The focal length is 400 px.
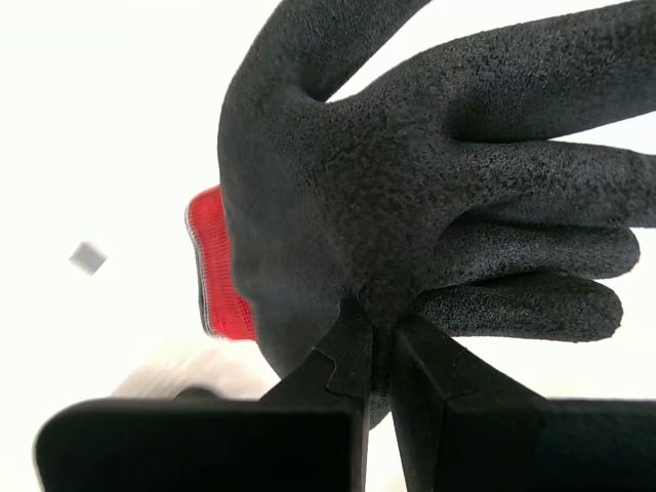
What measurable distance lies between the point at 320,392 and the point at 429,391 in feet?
0.059

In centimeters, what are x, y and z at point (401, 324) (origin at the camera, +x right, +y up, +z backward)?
(1.5, -1.6, -8.5)

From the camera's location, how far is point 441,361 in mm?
68

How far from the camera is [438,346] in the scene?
7.4 centimetres

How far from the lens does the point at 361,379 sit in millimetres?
62

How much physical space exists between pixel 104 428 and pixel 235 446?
11 mm

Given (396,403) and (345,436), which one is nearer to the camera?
(345,436)

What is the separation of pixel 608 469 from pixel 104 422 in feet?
0.141

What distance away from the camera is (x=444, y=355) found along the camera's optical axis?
7.0 centimetres

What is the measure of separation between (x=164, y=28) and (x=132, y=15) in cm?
2.3

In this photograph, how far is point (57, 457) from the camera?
0.115 feet

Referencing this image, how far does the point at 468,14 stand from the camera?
10.38 inches

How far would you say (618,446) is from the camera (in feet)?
0.108

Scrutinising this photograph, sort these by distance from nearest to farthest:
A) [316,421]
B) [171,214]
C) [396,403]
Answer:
1. [316,421]
2. [396,403]
3. [171,214]

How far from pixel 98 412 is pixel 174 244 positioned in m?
0.295

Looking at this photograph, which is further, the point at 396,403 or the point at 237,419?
the point at 396,403

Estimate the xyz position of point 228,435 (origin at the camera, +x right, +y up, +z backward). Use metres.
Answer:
(-0.009, -0.016, -0.034)

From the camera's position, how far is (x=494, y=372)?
64 mm

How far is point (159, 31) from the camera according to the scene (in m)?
0.273

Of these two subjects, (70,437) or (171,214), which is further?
(171,214)

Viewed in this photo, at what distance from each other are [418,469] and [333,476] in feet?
0.139

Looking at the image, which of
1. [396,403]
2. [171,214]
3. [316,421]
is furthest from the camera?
[171,214]

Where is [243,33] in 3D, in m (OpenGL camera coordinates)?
(-0.059, 0.147, -0.271)
